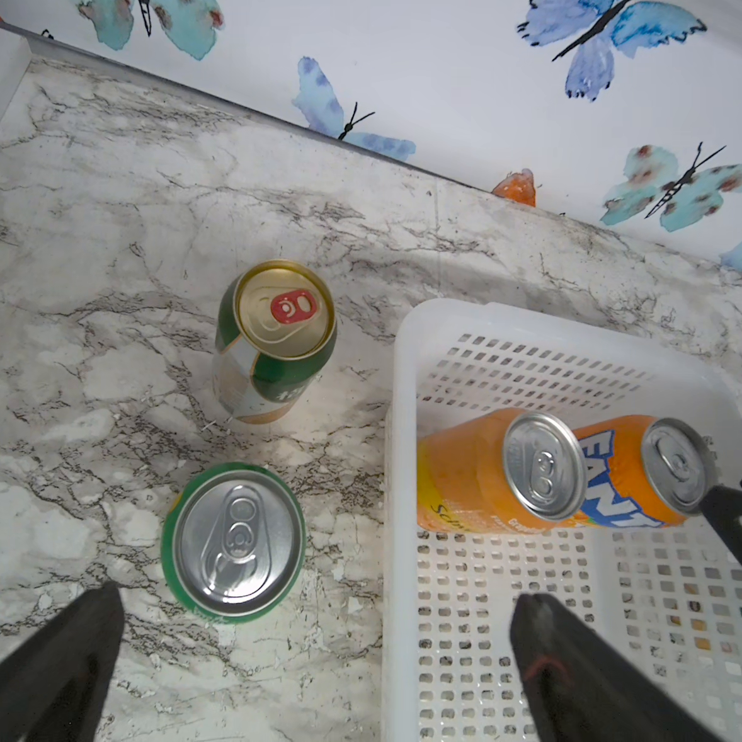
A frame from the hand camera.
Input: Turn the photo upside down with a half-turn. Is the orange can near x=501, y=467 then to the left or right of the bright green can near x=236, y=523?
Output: Left
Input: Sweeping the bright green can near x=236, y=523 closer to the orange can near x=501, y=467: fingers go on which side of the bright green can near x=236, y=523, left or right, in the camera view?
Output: Left
